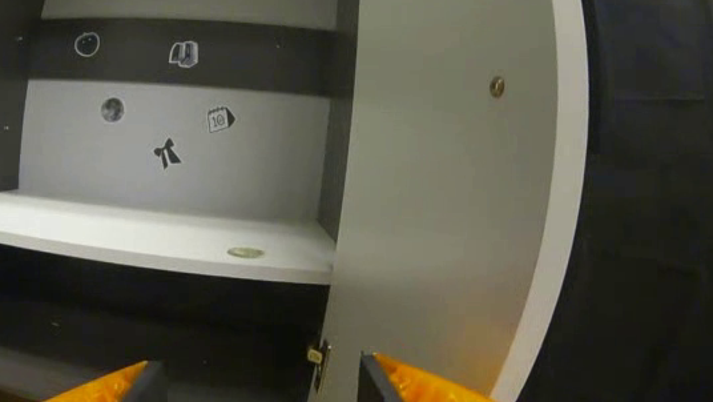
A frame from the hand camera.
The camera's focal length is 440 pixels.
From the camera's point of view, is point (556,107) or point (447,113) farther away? As for point (447,113) and point (556,107), the farther away is point (447,113).
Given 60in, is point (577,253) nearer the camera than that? yep
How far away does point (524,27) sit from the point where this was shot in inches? The estimated depth of point (524,27) from the camera is 5.4in.
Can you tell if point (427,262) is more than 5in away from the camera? yep
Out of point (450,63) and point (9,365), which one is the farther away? Of point (450,63) and point (9,365), the one with the larger depth is point (9,365).
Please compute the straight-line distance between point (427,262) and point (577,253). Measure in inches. The vector from point (427,262) to point (577,253) has a length of 34.7in.
